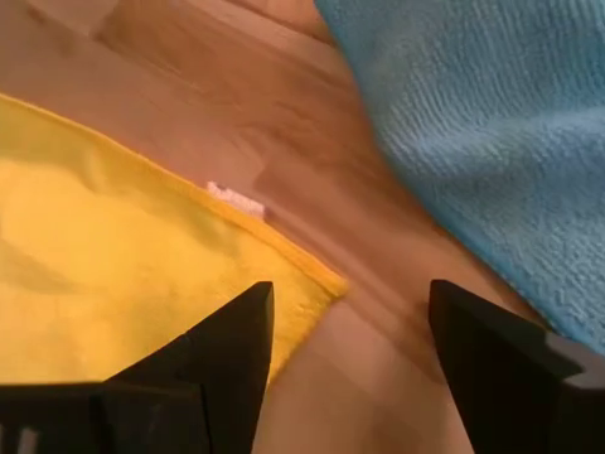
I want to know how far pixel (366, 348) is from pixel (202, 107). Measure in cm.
Around 10.6 cm.
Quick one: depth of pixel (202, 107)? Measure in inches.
Around 6.2 in.
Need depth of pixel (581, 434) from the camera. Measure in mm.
Around 52 mm.
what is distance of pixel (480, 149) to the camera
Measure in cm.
Around 10.9 cm.
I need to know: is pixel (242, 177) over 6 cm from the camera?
Yes.
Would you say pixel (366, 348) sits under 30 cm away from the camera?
Yes.
